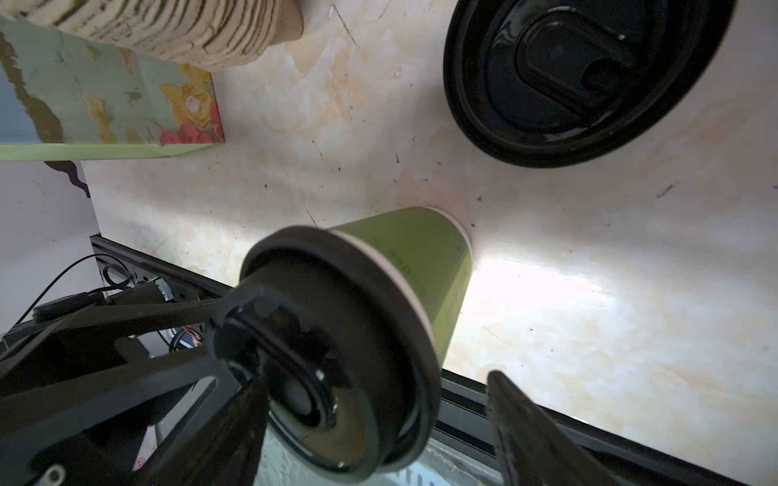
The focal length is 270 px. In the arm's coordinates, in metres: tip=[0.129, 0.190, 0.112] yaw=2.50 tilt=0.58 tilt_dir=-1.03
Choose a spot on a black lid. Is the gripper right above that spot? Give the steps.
Black lid: pixel (563, 75)
Going straight down, the gripper lands at: (381, 389)
Gap right in the image ≈ 0.041 m
Gap up in the image ≈ 0.107 m
Image right, in the arm's axes = (cos(yaw), sin(yaw)) = (cos(2.50), sin(2.50)) = (-0.801, 0.598)
Image up, in the arm's axes = (-sin(yaw), cos(yaw)) = (-0.598, -0.801)
Move = gap right · image right + gap up · image up = 0.041 · (-0.801, 0.598) + 0.107 · (-0.598, -0.801) = (-0.097, -0.061) m
New position = tip + move = (0.129, 0.190) + (-0.097, -0.061) = (0.032, 0.129) m
Length of the move = √((-0.097)² + (-0.061)²) = 0.115 m
Lined up (within 0.02 m)? 0.115 ≥ 0.02, so no
